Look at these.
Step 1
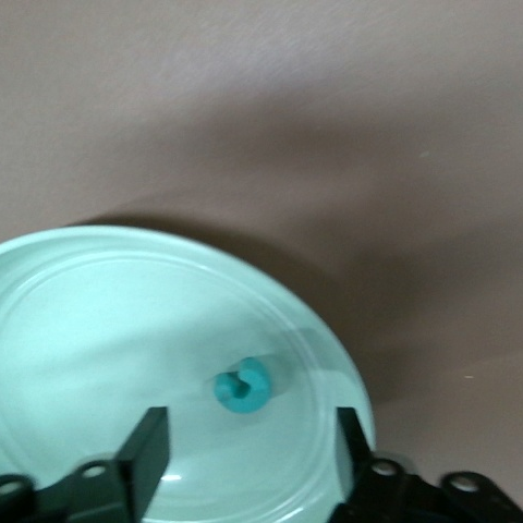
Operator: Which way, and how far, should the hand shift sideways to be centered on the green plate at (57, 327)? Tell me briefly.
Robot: 8.3cm left, roughly.
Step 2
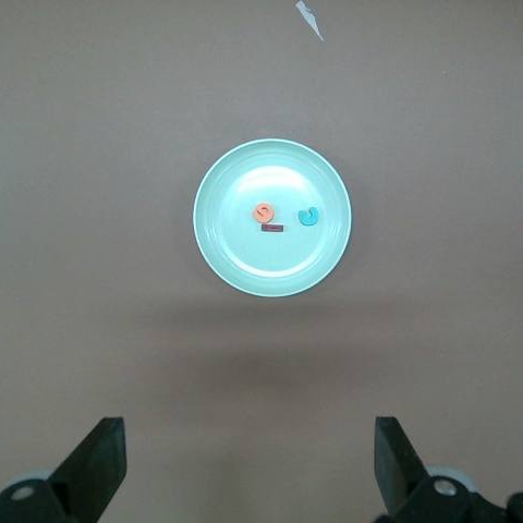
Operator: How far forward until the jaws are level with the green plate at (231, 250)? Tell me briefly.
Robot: Something like 39.1cm.
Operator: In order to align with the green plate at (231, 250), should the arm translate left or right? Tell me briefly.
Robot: Left, that's it.
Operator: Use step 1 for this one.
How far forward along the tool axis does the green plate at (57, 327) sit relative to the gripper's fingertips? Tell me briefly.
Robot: The green plate at (57, 327): 1.6cm.
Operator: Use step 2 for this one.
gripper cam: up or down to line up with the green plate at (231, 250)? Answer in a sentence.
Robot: The answer is up.
